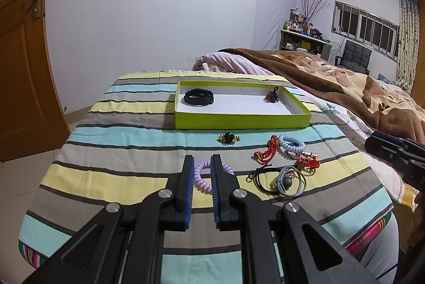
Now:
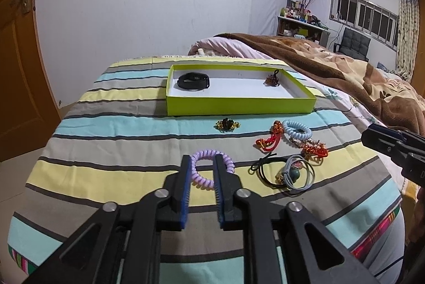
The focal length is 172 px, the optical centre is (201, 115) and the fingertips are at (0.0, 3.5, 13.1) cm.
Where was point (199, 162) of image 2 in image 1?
[204, 170]
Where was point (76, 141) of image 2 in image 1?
[90, 148]
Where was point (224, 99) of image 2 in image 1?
[226, 115]
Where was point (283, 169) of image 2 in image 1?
[277, 178]
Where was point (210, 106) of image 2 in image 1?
[213, 121]
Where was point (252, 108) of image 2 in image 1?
[252, 124]
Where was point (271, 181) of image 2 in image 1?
[266, 188]
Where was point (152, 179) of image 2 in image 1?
[162, 184]
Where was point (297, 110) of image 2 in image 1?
[293, 125]
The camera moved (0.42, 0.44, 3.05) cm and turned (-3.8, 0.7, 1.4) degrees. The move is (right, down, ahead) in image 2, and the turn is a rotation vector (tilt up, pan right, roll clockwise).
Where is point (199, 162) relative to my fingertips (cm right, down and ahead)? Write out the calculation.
Match in image 1: (204, 170)
Lens distortion: small
Without the rotation = (204, 170) rotated by (3.8, -0.7, -1.4) degrees = (203, 158)
Parallax in x = 203 - 199 = 4 px, too small to triangulate
Depth by eye ≈ 19.9 cm
Right of the camera = (x - centre x) * depth / focal length = (199 - 201) * 19.9 / 172 = -0.2 cm
Down from the camera = (y - centre y) * depth / focal length = (162 - 115) * 19.9 / 172 = 5.4 cm
From the fingertips = (right, down, depth) - fingertips = (-0.2, 5.4, 19.9) - (0.0, 3.5, 13.1) = (-0.2, 1.9, 6.8) cm
Between the fingers? no
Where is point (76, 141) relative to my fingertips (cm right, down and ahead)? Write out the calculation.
Match in image 1: (90, 148)
Lens distortion: too large to triangulate
Depth by eye ≈ 20.5 cm
Right of the camera ≈ -18.6 cm
Down from the camera ≈ 3.9 cm
From the fingertips = (right, down, depth) - fingertips = (-18.6, 3.9, 20.5) - (0.0, 3.5, 13.1) = (-18.6, 0.4, 7.4) cm
Between the fingers? no
